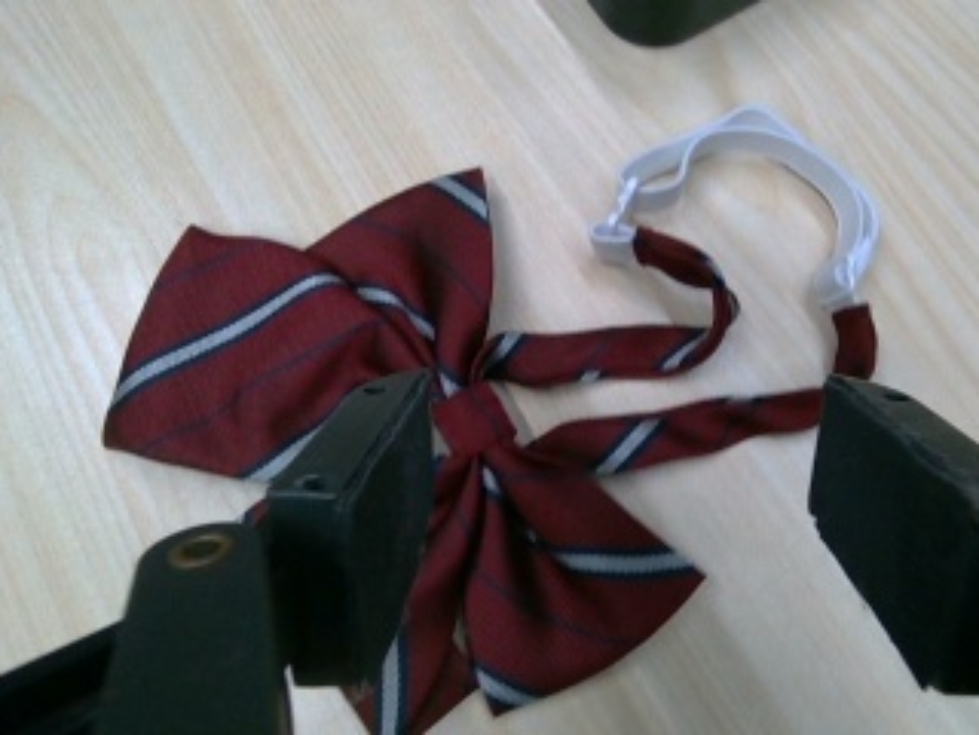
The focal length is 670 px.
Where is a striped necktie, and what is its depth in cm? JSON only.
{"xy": [276, 323], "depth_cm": 16.1}
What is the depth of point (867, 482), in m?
0.087
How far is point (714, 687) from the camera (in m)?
0.157
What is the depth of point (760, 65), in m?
0.198
